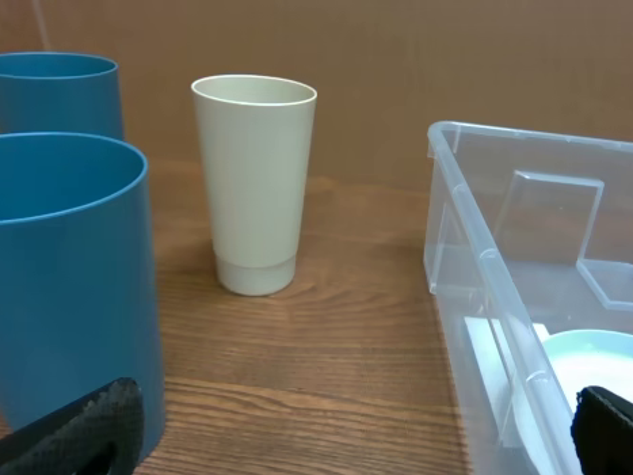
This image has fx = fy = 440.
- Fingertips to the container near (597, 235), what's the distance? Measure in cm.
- Something like 43.6 cm.
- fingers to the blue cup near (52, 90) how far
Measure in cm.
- 31.5 cm from the fingertips.
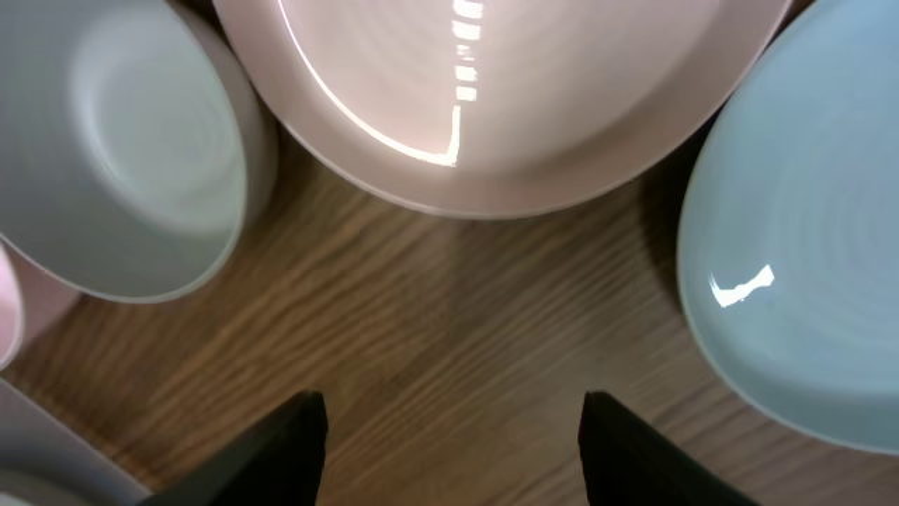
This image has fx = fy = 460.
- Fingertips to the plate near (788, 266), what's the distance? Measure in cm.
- Something like 15.7 cm.
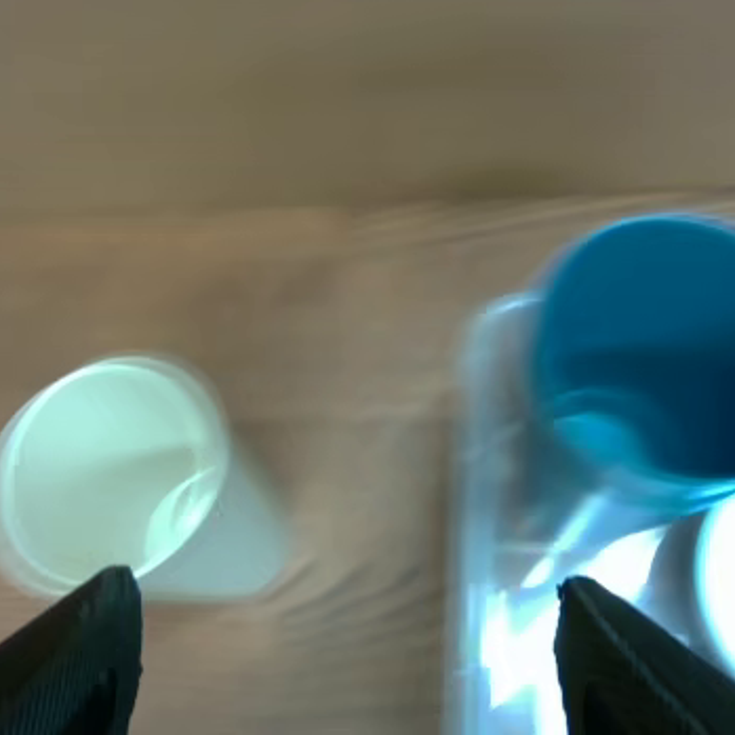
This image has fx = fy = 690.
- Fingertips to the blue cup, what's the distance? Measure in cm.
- Something like 20.9 cm.
